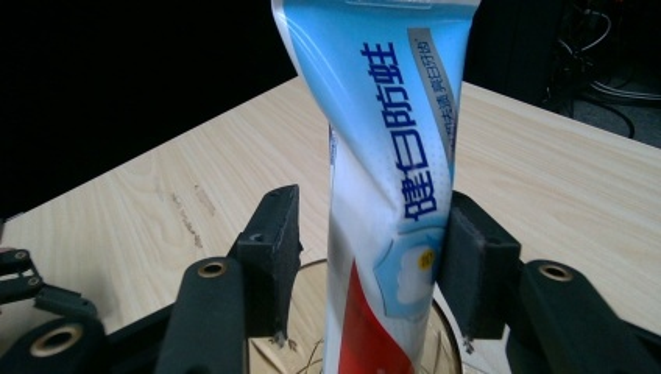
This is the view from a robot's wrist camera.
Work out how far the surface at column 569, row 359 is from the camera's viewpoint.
About 4.8 cm.

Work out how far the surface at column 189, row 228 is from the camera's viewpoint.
About 30.8 cm.

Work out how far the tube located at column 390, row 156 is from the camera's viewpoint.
About 7.7 cm.

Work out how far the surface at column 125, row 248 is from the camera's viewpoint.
About 30.7 cm.

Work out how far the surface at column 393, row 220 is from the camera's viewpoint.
About 7.8 cm.

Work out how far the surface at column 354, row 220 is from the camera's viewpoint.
About 8.2 cm.

